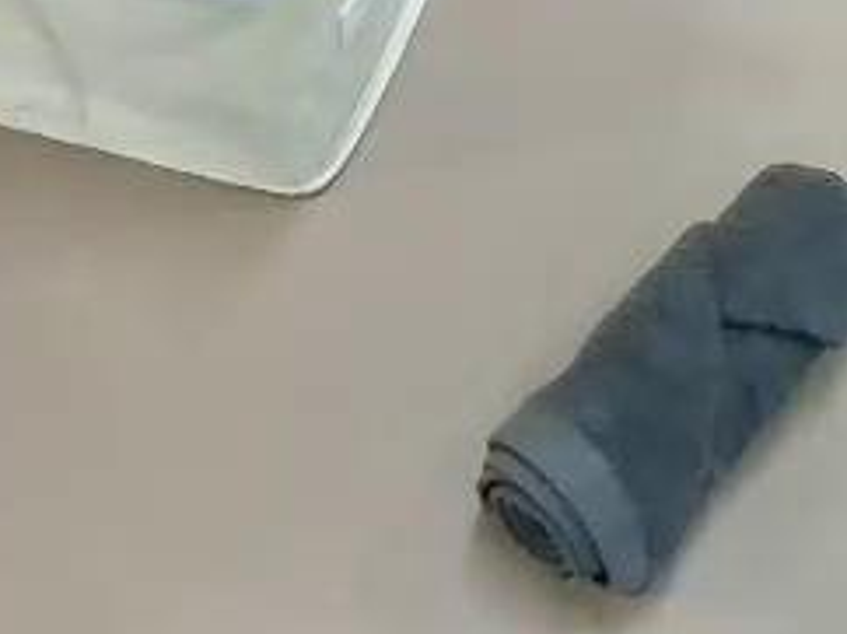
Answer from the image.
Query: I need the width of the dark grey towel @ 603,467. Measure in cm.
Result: 7.8cm
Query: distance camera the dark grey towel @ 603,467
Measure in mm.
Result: 457mm
